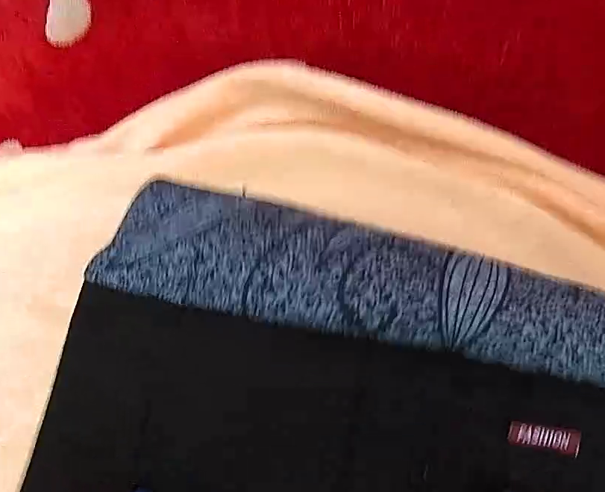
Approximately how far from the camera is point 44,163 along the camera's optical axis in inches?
8.34

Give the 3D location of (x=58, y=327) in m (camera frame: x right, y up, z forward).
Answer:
(-0.100, -0.028, 0.167)

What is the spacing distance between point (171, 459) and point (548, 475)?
0.118 meters

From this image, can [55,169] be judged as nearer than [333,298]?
No

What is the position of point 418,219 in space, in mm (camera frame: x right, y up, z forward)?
(40, 10, 156)

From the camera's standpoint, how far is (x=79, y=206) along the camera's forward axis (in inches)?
7.57

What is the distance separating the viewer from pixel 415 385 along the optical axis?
5.16 inches

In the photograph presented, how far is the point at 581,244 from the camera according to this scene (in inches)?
5.65

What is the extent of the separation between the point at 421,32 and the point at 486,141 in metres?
0.046

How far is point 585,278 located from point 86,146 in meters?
0.226

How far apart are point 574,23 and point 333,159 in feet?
0.325

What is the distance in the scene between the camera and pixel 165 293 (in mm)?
144

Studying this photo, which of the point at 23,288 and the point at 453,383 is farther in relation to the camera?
the point at 23,288

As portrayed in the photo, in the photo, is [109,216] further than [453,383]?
Yes

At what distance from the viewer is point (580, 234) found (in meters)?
0.145

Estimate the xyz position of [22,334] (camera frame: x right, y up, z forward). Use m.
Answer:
(-0.121, -0.031, 0.169)

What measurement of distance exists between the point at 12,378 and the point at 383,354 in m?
0.152

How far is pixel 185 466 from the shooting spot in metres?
0.125

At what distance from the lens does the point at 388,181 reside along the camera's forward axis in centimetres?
16.2

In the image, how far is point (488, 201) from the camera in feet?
0.505
